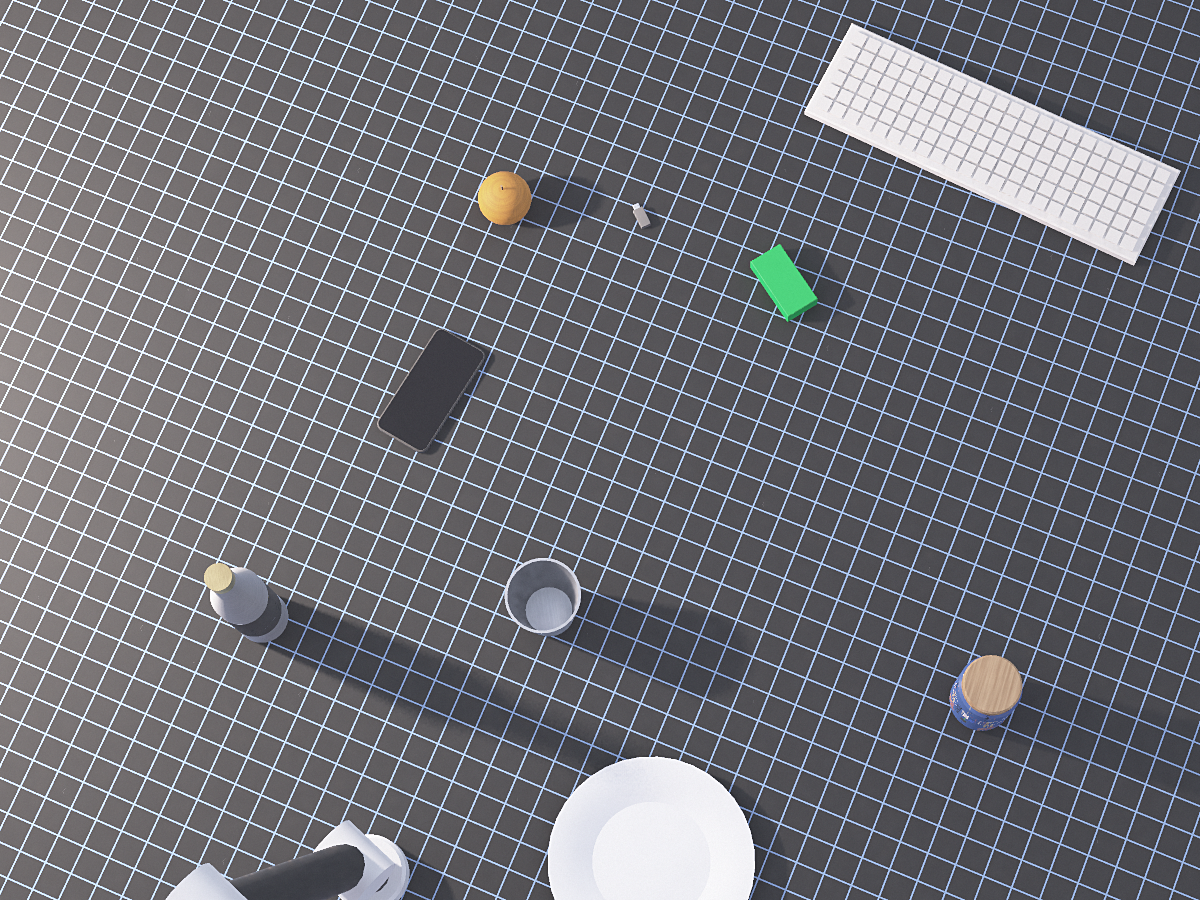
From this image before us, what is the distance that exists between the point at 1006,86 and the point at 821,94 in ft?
0.740

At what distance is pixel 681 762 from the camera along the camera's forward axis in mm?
2439

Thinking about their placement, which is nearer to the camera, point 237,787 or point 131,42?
point 237,787

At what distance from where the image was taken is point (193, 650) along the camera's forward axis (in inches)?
99.29

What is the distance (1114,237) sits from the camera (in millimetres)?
2571

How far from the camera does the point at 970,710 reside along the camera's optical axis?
2353mm

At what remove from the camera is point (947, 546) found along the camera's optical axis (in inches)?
98.58

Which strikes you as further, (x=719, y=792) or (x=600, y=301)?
(x=600, y=301)

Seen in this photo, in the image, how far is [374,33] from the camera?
271.2cm

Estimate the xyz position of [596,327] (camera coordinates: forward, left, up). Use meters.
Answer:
(2.596, 0.004, 0.146)

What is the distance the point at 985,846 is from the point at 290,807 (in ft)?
2.562

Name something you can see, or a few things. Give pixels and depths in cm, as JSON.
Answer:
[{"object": "bottle", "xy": [246, 602], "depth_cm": 236.7}, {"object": "phone", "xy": [431, 390], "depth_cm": 257.9}]

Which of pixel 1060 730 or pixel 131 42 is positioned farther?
pixel 131 42

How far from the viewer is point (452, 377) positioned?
2.582m

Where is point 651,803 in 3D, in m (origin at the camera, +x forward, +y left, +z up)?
(2.443, -0.058, -0.397)

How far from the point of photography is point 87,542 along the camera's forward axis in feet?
8.408

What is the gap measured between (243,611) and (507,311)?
49.9 centimetres

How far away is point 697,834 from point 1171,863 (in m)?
0.522
